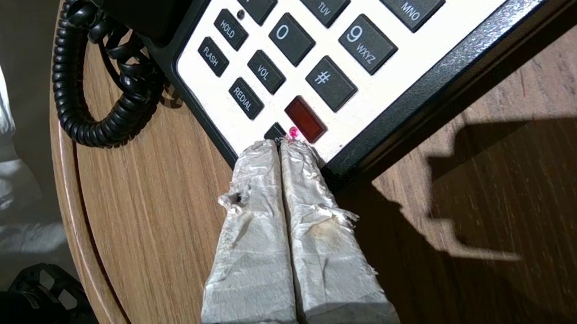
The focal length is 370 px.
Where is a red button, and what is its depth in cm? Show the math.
Location: (309, 125)
Edges: (291, 102), (319, 137)
Size in pixels = sqrt((319 - 291)**2 + (137 - 102)**2) = 45 px
Real size ~ 1.5 cm
Depth = focal length * real size / size in pixels = 370 * 1.5 / 45 = 12.3 cm
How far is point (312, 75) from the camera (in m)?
0.114
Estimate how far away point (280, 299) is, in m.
0.072
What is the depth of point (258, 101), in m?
0.129
